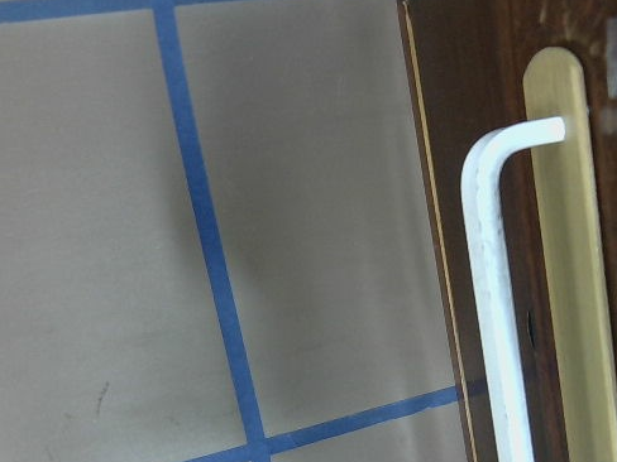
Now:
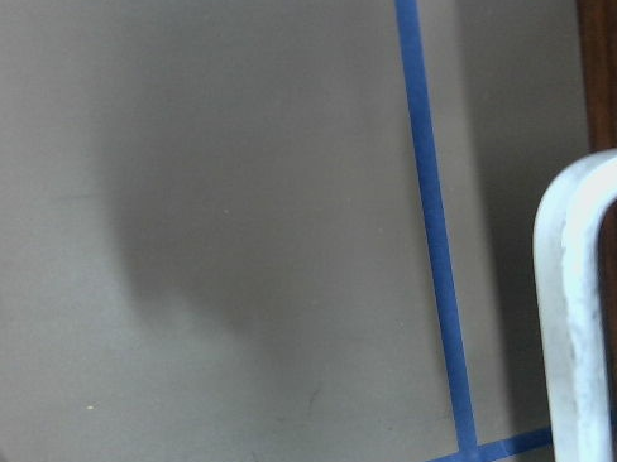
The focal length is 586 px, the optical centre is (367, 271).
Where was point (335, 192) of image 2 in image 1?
[112, 215]
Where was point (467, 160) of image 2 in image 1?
[237, 185]
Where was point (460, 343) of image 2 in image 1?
[242, 346]
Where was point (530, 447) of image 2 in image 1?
[317, 439]
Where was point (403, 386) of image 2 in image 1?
[189, 386]
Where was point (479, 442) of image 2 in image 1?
[267, 435]
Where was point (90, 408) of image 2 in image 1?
out of view
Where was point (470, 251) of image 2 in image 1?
[246, 265]
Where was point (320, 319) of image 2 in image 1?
[104, 327]
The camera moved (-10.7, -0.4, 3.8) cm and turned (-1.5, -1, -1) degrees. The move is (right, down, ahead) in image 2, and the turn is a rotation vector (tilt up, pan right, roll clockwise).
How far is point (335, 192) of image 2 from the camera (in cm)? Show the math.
Same point in image 1: (112, 215)
Lens distortion: small
Corrected for the turn = (112, 215) rotated by (1.5, 1, 1) degrees = (124, 196)
Shift in x = 124 - 335 = -211 px
Pixels from centre = 124 - 367 = -243 px
Depth = (focal length * move right - pixels from centre * move ahead) / shift = (586 * (-10.7) - (-243) * 3.8) / (-211) = (-6270.2 - (-923.4)) / (-211) = -5346.8 / (-211) = 25.3 cm
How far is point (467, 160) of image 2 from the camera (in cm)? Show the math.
Same point in image 1: (237, 185)
Lens distortion: small
Corrected for the turn = (237, 185) rotated by (1.5, 1, 1) degrees = (249, 167)
Shift in x = 249 - 467 = -218 px
Pixels from centre = 249 - 367 = -118 px
Depth = (focal length * move right - pixels from centre * move ahead) / shift = (586 * (-10.7) - (-118) * 3.8) / (-218) = (-6270.2 - (-448.4)) / (-218) = -5821.8 / (-218) = 26.7 cm
